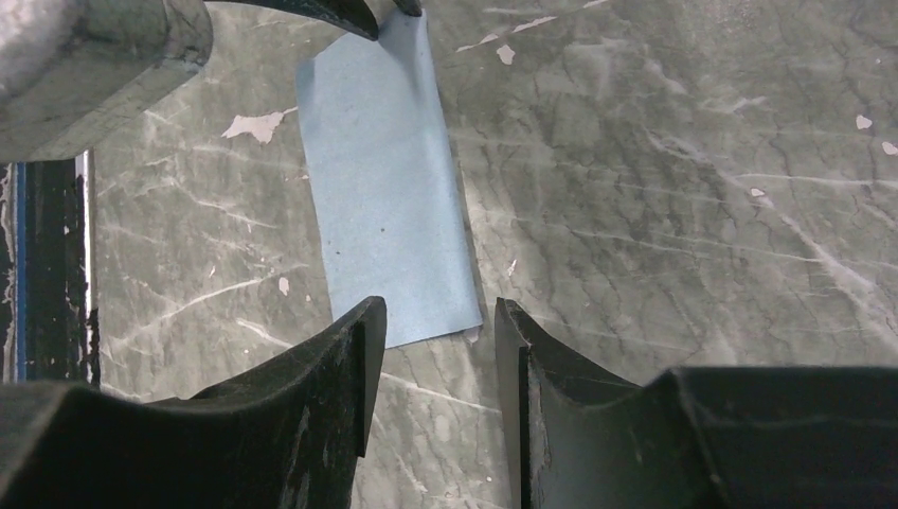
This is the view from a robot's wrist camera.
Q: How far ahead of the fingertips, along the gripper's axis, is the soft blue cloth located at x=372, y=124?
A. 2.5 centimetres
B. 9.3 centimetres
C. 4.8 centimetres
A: B
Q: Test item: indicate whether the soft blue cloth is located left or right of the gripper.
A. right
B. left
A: B
